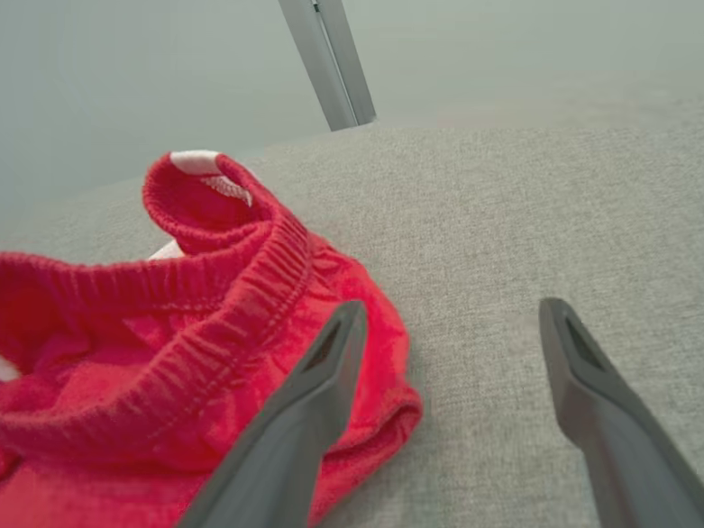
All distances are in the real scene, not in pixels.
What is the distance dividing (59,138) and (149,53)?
212mm

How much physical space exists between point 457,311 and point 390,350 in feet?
0.135

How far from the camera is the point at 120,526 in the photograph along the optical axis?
0.121m

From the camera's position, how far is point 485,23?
0.540 m

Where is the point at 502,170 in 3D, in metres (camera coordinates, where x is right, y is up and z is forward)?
(0.078, 0.049, 0.223)

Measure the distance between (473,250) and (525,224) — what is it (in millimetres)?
27

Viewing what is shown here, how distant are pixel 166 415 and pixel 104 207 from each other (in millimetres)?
277

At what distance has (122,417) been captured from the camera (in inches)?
4.42

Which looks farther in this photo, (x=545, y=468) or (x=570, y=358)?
(x=545, y=468)

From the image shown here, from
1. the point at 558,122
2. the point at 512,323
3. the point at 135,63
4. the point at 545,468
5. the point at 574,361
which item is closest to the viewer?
the point at 574,361

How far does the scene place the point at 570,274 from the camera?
0.512 feet

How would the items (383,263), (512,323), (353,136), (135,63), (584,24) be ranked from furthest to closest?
(135,63), (584,24), (353,136), (383,263), (512,323)

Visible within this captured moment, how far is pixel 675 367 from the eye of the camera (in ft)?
0.385

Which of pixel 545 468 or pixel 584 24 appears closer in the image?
pixel 545 468

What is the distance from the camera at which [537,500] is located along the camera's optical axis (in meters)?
0.108

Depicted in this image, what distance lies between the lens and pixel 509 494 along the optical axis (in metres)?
0.111

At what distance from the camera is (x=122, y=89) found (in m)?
0.663

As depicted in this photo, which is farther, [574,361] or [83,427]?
[83,427]

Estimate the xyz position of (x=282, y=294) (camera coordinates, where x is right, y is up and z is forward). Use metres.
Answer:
(-0.020, -0.009, 0.138)

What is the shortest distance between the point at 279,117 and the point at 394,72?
0.560 ft

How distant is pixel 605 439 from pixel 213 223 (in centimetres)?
16.4

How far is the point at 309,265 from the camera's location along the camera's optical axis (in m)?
0.151

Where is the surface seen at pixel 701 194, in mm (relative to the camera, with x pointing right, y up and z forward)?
(147, 30, 165)
